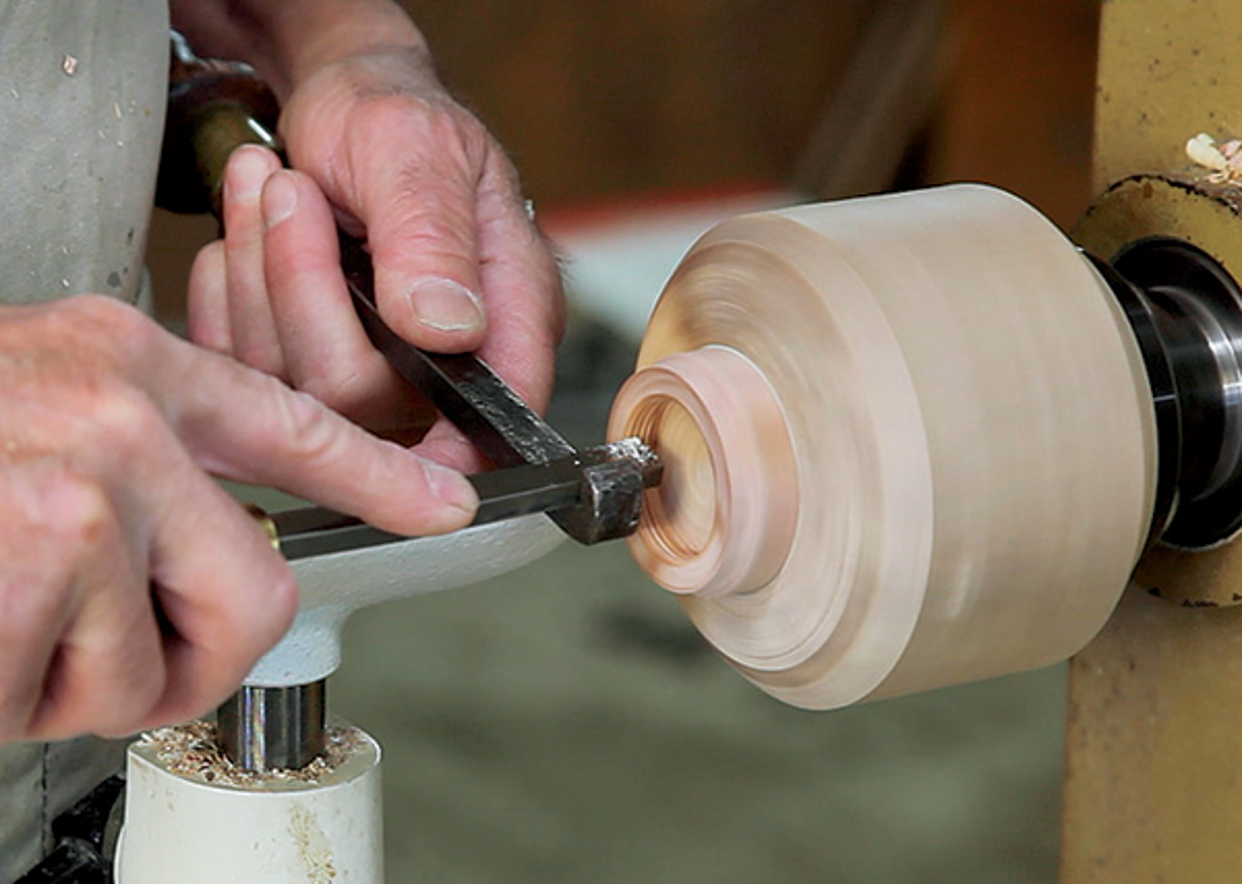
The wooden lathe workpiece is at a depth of sixty-six centimetres.
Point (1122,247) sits seventy-six centimetres from the camera.
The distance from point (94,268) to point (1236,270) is thirty-nine centimetres.
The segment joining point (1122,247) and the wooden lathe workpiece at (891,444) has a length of fourteen centimetres.
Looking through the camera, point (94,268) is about eighty-seven centimetres away.
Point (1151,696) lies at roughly seventy-seven centimetres from the camera.
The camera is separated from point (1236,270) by seventy-two centimetres.
